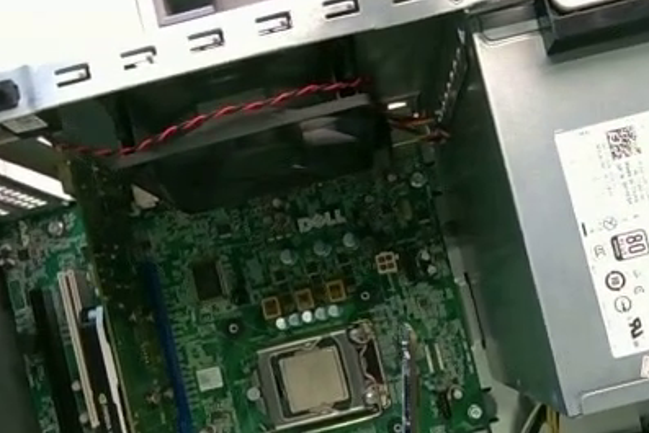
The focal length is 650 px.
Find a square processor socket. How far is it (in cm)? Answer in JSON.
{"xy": [324, 379], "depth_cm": 35.2}
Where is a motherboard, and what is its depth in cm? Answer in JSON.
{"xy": [214, 360], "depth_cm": 35.8}
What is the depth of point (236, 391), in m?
0.357
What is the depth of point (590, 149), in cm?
21.8
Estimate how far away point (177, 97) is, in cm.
21.7
